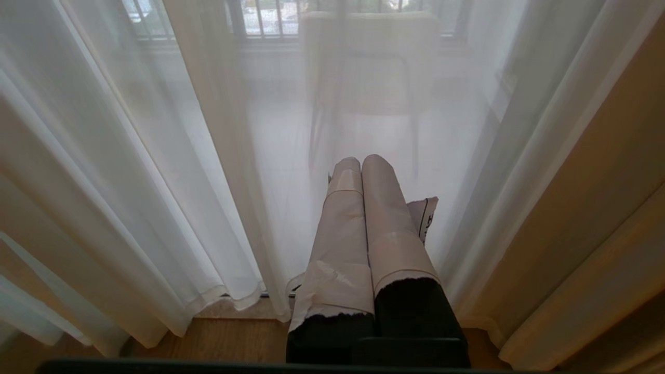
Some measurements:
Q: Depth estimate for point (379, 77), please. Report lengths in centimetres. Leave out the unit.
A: 64.7
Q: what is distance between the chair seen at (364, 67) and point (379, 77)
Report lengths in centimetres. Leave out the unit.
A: 4.4
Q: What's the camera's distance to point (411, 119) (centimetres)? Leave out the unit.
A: 72.7
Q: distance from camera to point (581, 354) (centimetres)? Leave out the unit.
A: 94.1
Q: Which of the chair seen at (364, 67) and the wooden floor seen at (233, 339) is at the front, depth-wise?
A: chair
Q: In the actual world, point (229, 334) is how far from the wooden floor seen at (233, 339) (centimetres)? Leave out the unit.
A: 2.4
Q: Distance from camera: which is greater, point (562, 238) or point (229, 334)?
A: point (229, 334)
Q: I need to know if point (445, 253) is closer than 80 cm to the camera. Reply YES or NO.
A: NO
